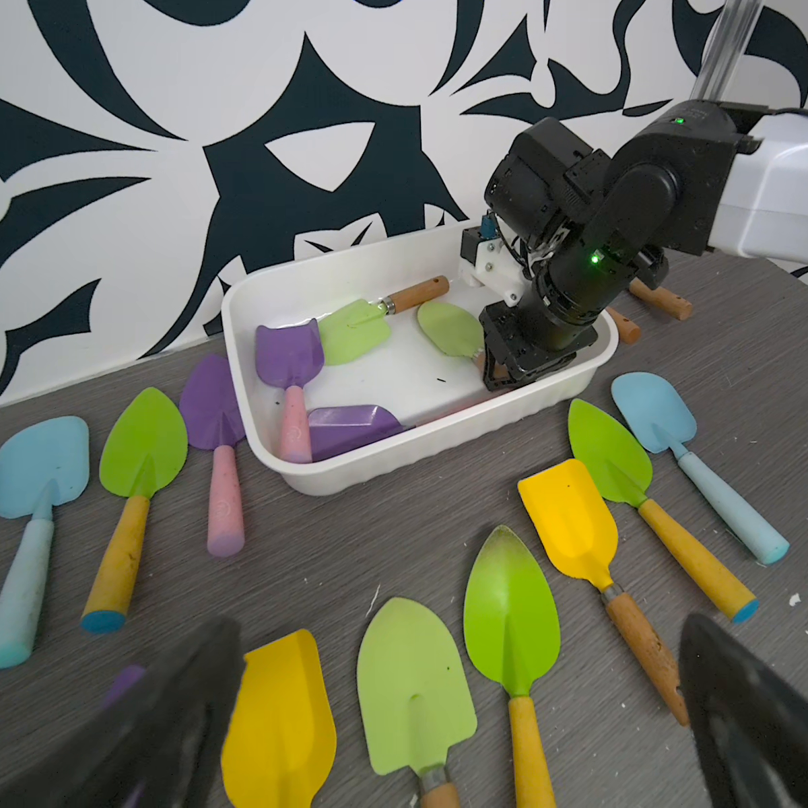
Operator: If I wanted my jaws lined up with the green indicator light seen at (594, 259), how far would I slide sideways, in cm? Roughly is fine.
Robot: 10 cm right
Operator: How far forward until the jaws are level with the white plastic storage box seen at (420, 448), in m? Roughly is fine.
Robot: about 0.26 m
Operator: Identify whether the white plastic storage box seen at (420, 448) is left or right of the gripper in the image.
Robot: left
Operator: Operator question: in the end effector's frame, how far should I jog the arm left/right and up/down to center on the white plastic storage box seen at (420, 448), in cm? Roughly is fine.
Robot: 2 cm left, then 13 cm down
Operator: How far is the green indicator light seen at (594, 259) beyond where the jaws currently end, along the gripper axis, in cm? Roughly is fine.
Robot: about 24 cm
